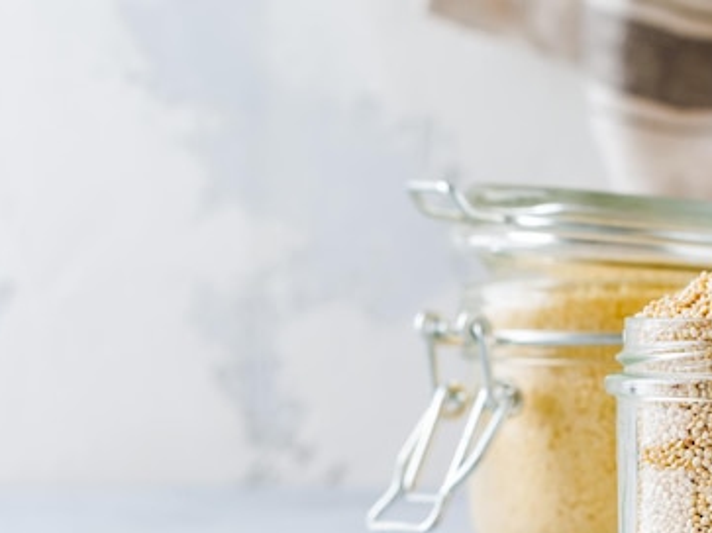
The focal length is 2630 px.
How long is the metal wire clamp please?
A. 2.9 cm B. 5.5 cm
B
